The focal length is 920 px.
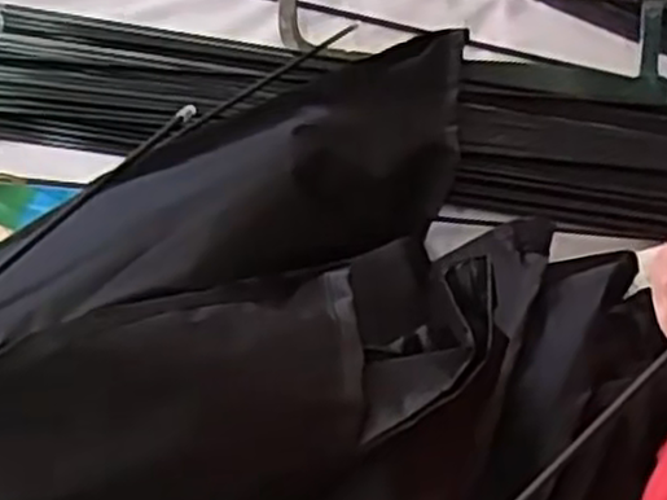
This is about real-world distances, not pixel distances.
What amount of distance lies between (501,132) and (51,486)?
52.8 cm

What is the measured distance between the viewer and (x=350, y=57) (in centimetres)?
86.2

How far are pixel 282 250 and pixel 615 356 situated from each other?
0.249 meters

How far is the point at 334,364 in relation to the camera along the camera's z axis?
0.484 metres

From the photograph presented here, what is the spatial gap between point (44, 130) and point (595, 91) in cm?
50.4

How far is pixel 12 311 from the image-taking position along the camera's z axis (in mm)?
494

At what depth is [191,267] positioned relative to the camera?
52.6cm

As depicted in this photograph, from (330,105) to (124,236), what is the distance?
11.23 inches

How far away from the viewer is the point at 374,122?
0.769 meters

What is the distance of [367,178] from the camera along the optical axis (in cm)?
69.0

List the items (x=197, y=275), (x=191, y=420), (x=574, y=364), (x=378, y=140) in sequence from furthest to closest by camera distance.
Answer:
(x=378, y=140) > (x=574, y=364) > (x=197, y=275) > (x=191, y=420)

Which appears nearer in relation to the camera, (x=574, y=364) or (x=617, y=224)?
(x=574, y=364)

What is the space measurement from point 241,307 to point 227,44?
418mm

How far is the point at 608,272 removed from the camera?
2.096 feet

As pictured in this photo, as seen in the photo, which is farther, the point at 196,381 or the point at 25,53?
the point at 25,53

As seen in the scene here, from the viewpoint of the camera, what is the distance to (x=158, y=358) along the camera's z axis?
1.493ft

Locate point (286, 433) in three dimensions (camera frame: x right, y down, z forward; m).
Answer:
(-0.023, 0.091, 0.459)

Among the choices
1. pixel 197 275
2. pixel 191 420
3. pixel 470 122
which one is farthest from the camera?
pixel 470 122

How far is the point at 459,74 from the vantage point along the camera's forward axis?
836 mm

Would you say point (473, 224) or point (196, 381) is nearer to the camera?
point (196, 381)

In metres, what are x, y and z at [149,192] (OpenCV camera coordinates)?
(-0.122, -0.038, 0.613)

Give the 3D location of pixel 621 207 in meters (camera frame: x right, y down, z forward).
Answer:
(0.245, -0.036, 0.781)

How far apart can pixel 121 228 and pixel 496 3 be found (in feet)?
1.721
